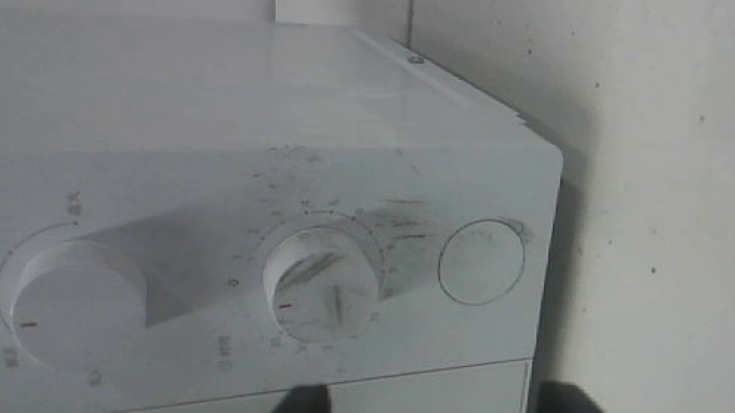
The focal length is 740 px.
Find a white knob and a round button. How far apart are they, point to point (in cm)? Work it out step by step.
White knob: pixel (77, 311), depth ≈ 22.1 cm
Round button: pixel (482, 259), depth ≈ 28.0 cm
Gap in the image plane ≈ 12.5 cm
Depth gap = 28.0 - 22.1 = 5.9 cm
Distance = √(gap in the image plane² + depth gap²) = √(12.5² + 5.9²) = 13.8 cm
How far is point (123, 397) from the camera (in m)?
0.26
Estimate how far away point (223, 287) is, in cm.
25.0
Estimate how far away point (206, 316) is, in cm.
25.3
